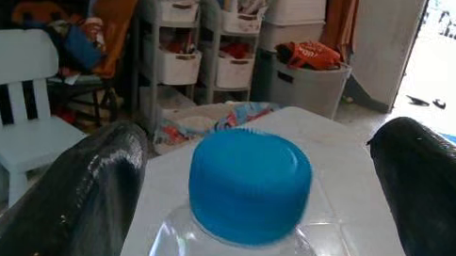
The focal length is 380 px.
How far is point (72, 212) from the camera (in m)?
0.07
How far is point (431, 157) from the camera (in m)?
0.08
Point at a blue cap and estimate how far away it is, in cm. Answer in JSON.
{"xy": [251, 184], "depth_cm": 7.7}
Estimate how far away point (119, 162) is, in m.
0.08
